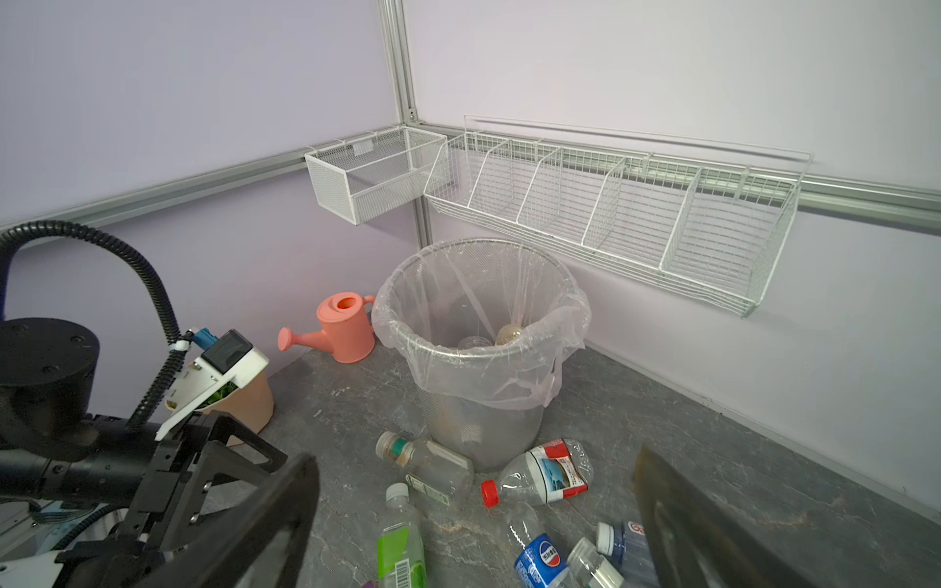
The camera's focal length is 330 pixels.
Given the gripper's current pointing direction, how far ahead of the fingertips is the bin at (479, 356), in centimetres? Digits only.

23.2

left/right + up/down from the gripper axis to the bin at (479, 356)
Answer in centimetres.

0.8 to the right, then 14.7 down

